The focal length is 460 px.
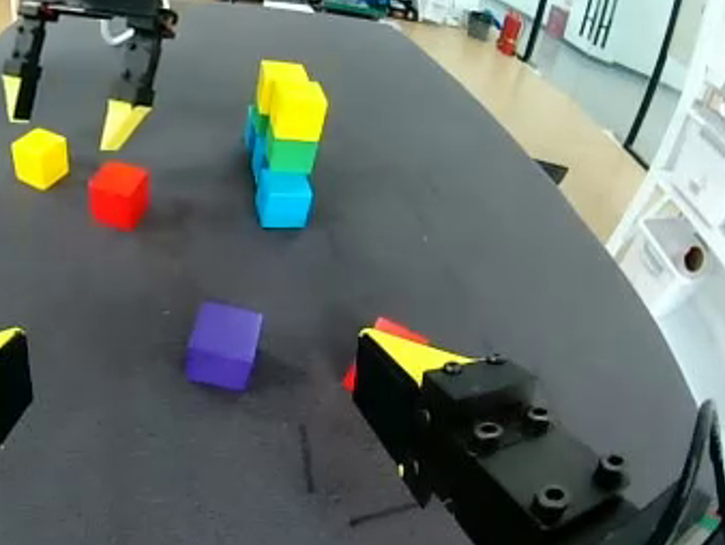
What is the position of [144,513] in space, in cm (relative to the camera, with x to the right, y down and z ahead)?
(-7.8, 10.6, 15.5)

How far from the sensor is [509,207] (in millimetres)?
399

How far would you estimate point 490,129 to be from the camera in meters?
0.517

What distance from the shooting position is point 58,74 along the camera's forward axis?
1.216 feet

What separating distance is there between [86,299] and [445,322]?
21.1 cm

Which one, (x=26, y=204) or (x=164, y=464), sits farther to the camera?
(x=26, y=204)

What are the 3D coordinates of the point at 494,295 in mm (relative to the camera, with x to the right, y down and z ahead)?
(94, 19, 312)

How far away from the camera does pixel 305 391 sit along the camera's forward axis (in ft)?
0.731

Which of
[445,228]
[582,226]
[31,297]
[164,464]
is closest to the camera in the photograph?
[164,464]

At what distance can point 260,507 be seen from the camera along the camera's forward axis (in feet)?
0.577

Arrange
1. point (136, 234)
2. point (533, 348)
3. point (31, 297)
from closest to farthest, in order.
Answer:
point (31, 297) → point (136, 234) → point (533, 348)

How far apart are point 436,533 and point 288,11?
2.667ft

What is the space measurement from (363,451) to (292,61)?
489mm

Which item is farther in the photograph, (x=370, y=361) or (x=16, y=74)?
(x=16, y=74)

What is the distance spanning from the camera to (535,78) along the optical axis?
3809 mm

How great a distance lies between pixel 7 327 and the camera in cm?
18.2

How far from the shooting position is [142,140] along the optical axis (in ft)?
1.065

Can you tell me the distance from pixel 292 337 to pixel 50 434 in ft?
0.434

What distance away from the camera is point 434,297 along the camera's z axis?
0.970ft

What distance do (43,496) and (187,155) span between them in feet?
0.892

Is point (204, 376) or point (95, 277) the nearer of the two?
point (204, 376)

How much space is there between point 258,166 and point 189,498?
23.1 cm

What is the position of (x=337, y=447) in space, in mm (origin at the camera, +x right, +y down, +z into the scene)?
(-6, 84, 207)
